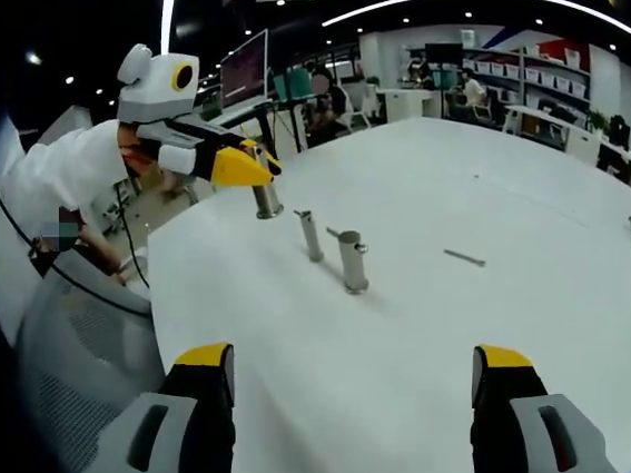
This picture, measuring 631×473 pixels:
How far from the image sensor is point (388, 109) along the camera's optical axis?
3133 mm

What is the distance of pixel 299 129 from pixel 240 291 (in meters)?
2.108

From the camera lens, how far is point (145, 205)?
11.187 ft

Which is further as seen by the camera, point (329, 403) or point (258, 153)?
point (258, 153)

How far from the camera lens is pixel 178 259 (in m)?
0.356

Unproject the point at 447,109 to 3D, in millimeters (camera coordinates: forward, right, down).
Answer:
(3431, 2383, -2417)

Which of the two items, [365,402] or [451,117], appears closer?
[365,402]

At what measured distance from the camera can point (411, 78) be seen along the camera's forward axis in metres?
3.685

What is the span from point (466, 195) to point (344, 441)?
385 millimetres

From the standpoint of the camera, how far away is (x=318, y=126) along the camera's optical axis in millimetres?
2261

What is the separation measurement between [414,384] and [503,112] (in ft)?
16.057

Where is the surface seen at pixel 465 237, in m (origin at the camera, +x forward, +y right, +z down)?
(0.257, 0.190, 0.000)

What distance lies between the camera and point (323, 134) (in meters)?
2.305

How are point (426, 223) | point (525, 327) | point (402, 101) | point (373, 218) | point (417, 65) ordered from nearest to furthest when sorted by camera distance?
point (525, 327) < point (426, 223) < point (373, 218) < point (402, 101) < point (417, 65)

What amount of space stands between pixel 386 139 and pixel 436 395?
691 millimetres

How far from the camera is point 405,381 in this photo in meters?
0.147

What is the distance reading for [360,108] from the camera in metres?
2.421

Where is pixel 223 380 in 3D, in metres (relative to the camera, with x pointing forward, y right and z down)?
(0.065, -0.033, 0.048)

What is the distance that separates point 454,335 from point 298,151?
2024 mm

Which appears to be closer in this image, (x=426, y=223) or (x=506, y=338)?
(x=506, y=338)

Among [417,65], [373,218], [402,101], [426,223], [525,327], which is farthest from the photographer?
[417,65]

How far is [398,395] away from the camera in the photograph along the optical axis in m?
0.139

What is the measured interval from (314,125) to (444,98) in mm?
2837
